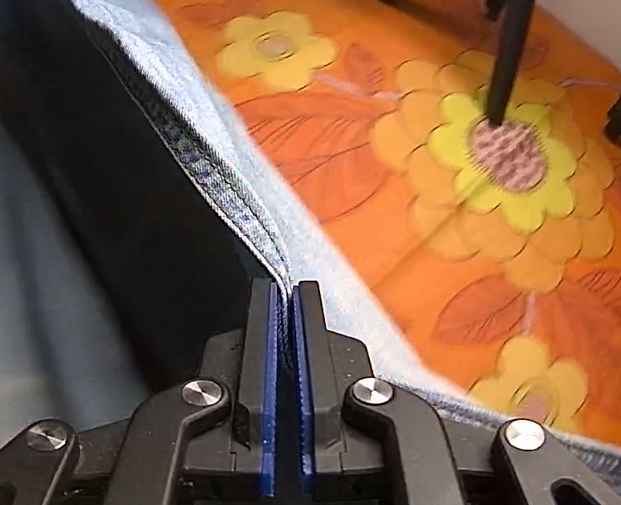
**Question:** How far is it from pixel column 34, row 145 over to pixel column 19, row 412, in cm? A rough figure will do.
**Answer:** 14 centimetres.

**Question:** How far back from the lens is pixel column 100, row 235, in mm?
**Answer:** 222 millimetres.

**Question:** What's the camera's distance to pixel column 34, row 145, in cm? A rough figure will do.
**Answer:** 24 centimetres.

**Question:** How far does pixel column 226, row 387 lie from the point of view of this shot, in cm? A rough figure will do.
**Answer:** 8 centimetres.

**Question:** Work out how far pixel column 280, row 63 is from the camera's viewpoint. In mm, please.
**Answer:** 294 millimetres.

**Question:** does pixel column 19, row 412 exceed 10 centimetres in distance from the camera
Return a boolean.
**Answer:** True

